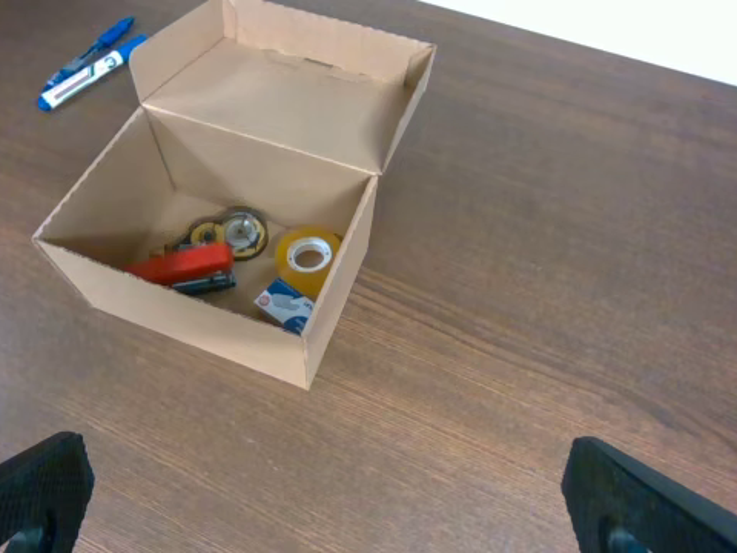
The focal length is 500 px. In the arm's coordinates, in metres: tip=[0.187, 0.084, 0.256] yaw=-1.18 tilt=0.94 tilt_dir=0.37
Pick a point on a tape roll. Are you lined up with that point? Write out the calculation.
Tape roll: at (307, 248)
Going straight down, the gripper lands at: (322, 527)
Offset right in the image ≈ -0.014 m
Offset up in the image ≈ 0.210 m
Image right, in the arm's axes = (cos(yaw), sin(yaw)) = (cos(-1.18), sin(-1.18)) = (0.381, -0.925)
Image up, in the arm's axes = (-sin(yaw), cos(yaw)) = (0.925, 0.381)
Move = offset right × image right + offset up × image up = -0.014 × (0.381, -0.925) + 0.210 × (0.925, 0.381) = (0.189, 0.093) m
Goal = tip + move = (0.187, 0.084) + (0.189, 0.093) = (0.376, 0.177) m
Distance to move = √(0.189² + 0.093²) = 0.211 m
Lined up (within 0.02 m)? 0.211 ≥ 0.02, so no
